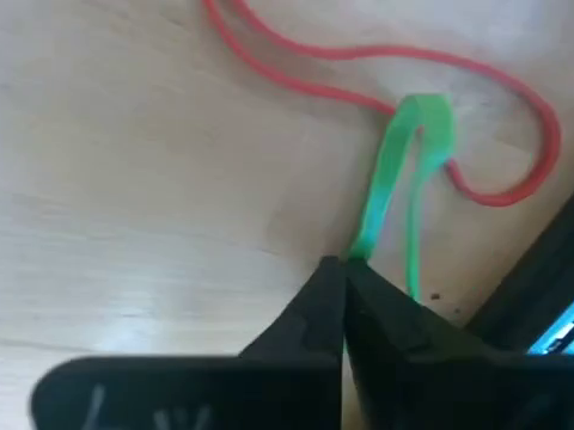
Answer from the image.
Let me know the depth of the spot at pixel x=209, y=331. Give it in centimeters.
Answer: 11 cm
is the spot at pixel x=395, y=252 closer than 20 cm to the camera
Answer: Yes
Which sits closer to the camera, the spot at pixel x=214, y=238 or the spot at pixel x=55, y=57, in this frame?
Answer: The spot at pixel x=55, y=57
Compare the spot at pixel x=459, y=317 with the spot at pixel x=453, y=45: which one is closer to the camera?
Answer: The spot at pixel x=453, y=45
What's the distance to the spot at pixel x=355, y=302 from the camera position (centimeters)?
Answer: 8 cm
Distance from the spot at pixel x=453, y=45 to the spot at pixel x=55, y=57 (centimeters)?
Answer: 7 cm
